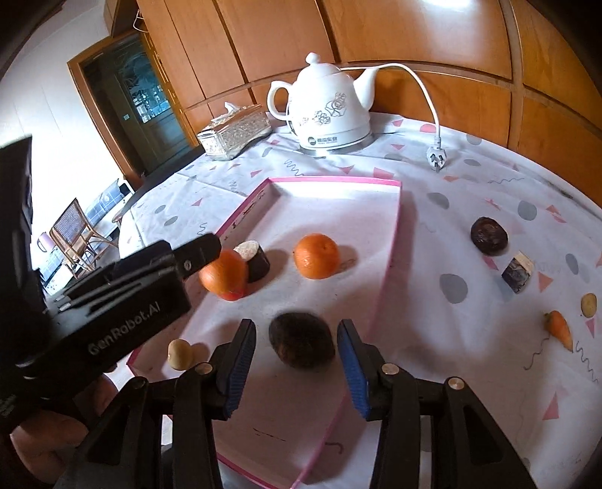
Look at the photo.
The z-distance from the camera to the dark round fruit seen at (489, 231) is 16.7 cm.
The camera is separated from the dark brown fruit seen at (301, 340) by 14.8 cm.
In this photo, of the surface at (444, 275) and the white kettle seen at (327, 108), the more distant one is the white kettle seen at (327, 108).
From where the picture was taken, the mandarin seen at (316, 256) is about 18.9 cm away.
Seen from the camera, the pink-rimmed tray seen at (390, 271) lies at a depth of 19.5 cm.
The straight-line distance between the white kettle seen at (327, 108) and the small tan longan seen at (180, 353) is 39.3 cm.
